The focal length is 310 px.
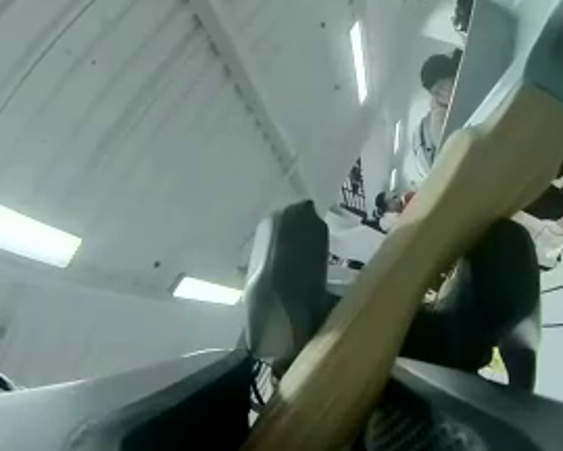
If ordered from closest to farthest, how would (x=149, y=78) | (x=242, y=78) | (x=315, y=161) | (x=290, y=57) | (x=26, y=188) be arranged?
(x=26, y=188) < (x=149, y=78) < (x=242, y=78) < (x=290, y=57) < (x=315, y=161)

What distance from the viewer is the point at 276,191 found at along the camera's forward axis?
4016 mm

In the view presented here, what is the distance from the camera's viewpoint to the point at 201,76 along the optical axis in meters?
2.236

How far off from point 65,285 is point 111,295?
0.388 meters

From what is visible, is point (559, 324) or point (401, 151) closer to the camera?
point (559, 324)

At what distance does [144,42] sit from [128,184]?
97.0cm

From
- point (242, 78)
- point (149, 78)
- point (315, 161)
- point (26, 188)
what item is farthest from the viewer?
point (315, 161)

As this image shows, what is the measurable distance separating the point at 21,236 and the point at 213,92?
172.8 cm

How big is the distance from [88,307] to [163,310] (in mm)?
917

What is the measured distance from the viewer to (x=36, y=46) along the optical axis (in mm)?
1256

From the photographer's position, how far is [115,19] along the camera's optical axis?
1.514 metres

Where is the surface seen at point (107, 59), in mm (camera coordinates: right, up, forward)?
(-1038, 946, 1607)

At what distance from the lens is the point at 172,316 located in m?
3.295

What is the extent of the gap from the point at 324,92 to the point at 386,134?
1.853 m

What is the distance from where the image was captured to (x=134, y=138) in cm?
203.3

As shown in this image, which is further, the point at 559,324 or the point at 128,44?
the point at 128,44

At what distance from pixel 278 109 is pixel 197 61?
105.1cm

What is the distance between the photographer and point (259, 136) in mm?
3214

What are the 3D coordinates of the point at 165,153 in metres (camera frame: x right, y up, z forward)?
(-0.886, 0.537, 2.318)

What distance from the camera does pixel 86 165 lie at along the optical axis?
1.825 metres

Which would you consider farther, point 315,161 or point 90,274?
point 315,161

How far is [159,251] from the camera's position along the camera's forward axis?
273.7 centimetres

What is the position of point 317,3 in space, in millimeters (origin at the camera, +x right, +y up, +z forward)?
(339, 2307, 2824)
